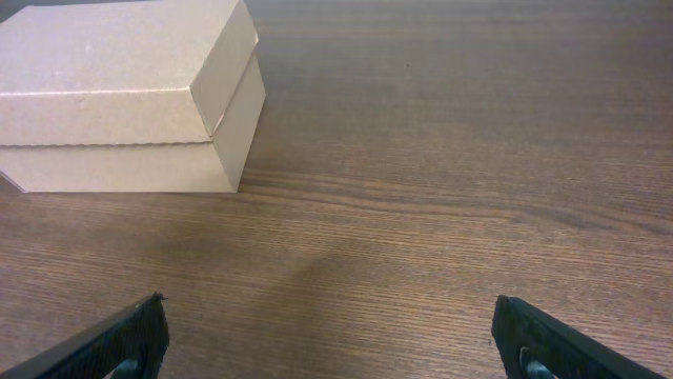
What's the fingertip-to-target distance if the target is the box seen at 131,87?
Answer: My estimate: 19.1 cm.
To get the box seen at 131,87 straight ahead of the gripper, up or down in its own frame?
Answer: Move the gripper up.
